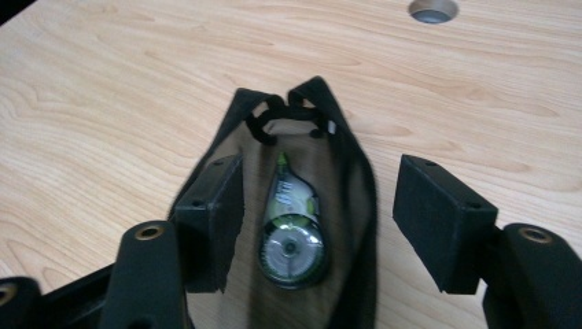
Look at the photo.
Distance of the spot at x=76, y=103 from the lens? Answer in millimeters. 322 mm
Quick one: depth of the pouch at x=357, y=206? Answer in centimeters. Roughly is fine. 21 cm
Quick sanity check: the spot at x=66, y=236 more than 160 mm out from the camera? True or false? True
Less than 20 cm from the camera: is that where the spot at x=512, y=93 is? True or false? False
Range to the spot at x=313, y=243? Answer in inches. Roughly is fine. 8 in
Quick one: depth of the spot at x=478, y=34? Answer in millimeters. 286 mm
